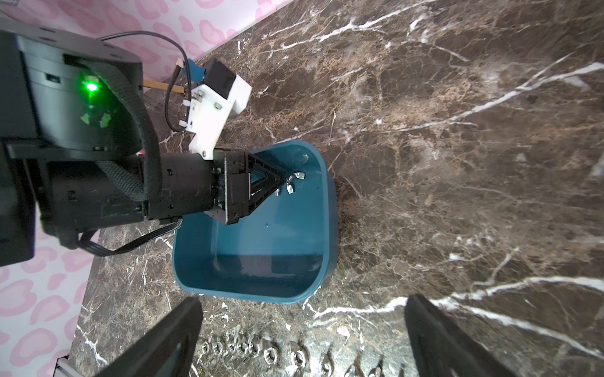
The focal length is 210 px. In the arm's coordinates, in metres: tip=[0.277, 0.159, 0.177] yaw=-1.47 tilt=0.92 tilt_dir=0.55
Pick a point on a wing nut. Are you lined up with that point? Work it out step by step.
Wing nut: at (297, 175)
Where the gripper would land if it went straight down: (375, 285)
Gap right in the image ≈ -0.092 m
Gap up in the image ≈ 0.134 m
Image right, in the arm's axes = (cos(yaw), sin(yaw)) = (cos(-1.47), sin(-1.47)) = (0.101, -0.995)
Image up, in the arm's axes = (-sin(yaw), cos(yaw)) = (0.995, 0.101)
Move = gap right × image right + gap up × image up = -0.092 × (0.101, -0.995) + 0.134 × (0.995, 0.101) = (0.124, 0.105) m
Goal = tip + move = (0.277, 0.159) + (0.124, 0.105) = (0.401, 0.264) m
Length of the move = √(0.124² + 0.105²) = 0.162 m
Lined up (within 0.02 m)? 0.162 ≥ 0.02, so no
